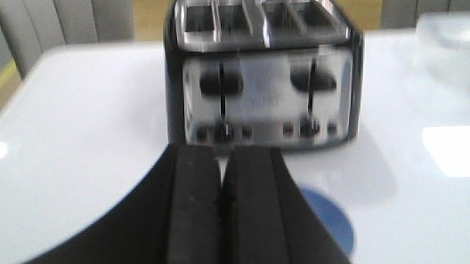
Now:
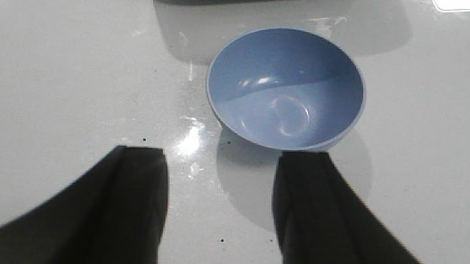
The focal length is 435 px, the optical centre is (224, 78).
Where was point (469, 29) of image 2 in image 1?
[449, 187]
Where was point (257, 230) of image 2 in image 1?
out of view
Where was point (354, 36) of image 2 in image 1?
[347, 192]
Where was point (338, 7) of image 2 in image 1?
[332, 166]
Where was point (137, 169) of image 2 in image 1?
on the gripper
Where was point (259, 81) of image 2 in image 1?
hidden
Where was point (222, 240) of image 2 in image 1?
out of view
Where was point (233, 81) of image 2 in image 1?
hidden
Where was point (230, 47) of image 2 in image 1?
hidden
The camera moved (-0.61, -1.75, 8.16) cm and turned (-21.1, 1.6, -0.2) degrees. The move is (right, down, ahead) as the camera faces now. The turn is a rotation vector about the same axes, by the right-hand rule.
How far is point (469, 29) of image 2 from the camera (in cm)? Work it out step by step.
Match in image 1: (449, 187)
Lens distortion: small
With the camera's turn undone = (449, 187) rotated by (21.1, -1.6, 0.2) degrees = (429, 25)
Shift in x = 429 - 469 = -40 px
Pixels from centre = 429 - 224 = 205 px
Depth = (focal length × move right - pixels from centre × move ahead) / shift = (435 × (-0.61) - 205 × 8.16) / (-40) = (-265.35 - 1672.8) / (-40) = -1938.15 / (-40) = 48.5 cm
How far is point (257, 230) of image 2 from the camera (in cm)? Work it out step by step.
Match in image 1: out of view, so can't triangulate
Estimated depth ≈ 34.9 cm
